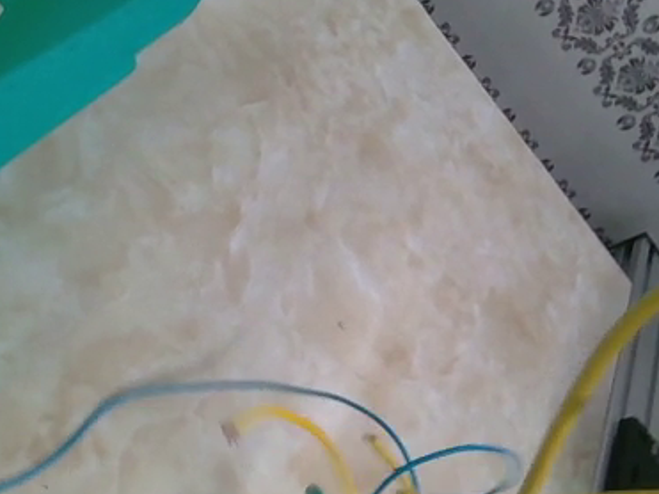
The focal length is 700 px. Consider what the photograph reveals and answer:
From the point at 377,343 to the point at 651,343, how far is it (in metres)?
0.322

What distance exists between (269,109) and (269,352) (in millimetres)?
138

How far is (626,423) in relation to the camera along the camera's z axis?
495 mm

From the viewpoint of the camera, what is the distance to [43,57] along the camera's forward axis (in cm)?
16.9

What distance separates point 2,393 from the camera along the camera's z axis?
0.755 feet

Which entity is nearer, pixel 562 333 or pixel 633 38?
pixel 562 333

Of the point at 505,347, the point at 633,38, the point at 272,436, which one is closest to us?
the point at 272,436

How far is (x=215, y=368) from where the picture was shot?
292 millimetres

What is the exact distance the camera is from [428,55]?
519 mm

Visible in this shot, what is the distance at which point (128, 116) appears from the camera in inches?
12.39

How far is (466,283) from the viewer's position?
1.442 feet

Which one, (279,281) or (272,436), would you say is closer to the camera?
(272,436)

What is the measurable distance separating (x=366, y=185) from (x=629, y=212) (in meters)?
0.345

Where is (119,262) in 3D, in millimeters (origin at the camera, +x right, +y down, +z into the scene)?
(-86, 6, 282)

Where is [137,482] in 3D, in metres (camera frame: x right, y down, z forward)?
(-0.071, 0.087, 0.249)

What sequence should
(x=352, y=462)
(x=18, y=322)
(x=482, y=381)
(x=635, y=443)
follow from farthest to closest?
(x=635, y=443)
(x=482, y=381)
(x=352, y=462)
(x=18, y=322)

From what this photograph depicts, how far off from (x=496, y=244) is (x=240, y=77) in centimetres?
21.2

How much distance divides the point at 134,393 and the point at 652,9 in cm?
49.0

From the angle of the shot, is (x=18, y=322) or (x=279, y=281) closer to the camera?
(x=18, y=322)

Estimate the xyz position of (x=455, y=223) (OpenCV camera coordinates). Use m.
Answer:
(0.080, -0.015, 0.458)

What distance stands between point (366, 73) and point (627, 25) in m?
0.242

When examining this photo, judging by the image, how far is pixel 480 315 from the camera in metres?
0.437

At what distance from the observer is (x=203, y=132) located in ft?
1.121
